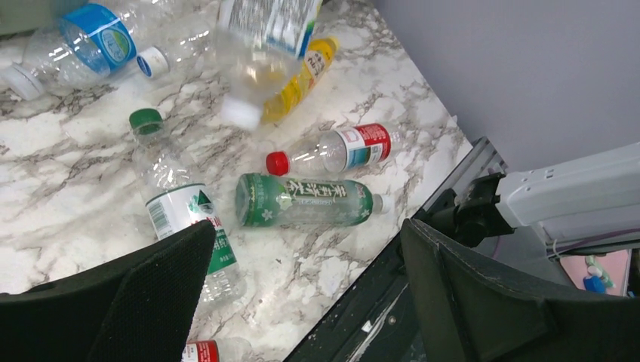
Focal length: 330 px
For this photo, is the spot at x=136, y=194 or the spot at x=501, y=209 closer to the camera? The spot at x=136, y=194
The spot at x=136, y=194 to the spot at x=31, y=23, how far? 20.4 cm
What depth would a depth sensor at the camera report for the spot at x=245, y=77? 22.3 cm
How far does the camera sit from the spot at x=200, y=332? 34.9 cm
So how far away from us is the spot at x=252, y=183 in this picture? 36.6 cm
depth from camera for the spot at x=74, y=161 34.0 cm
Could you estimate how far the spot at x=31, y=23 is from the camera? 33.6 cm
